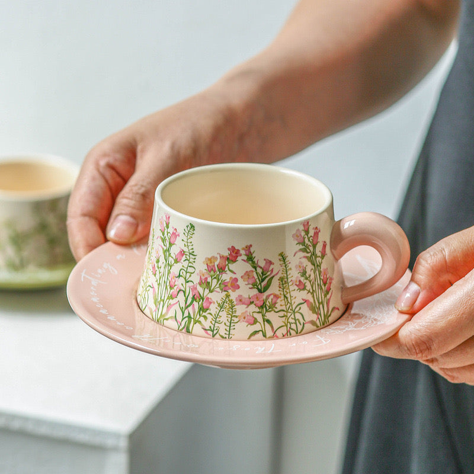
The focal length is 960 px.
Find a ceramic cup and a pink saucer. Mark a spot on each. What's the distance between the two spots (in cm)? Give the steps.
Ceramic cup: at (255, 253), depth ≈ 43.2 cm
Pink saucer: at (145, 335), depth ≈ 42.5 cm
Difference across the image ≈ 6.1 cm
Depth difference = 43.2 - 42.5 = 0.7 cm
Total distance = sqrt(difference across the image^2 + depth difference^2) = sqrt(6.1^2 + 0.7^2) = 6.1 cm
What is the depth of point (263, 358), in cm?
40.2
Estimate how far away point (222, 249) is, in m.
0.432
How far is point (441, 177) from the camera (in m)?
0.594
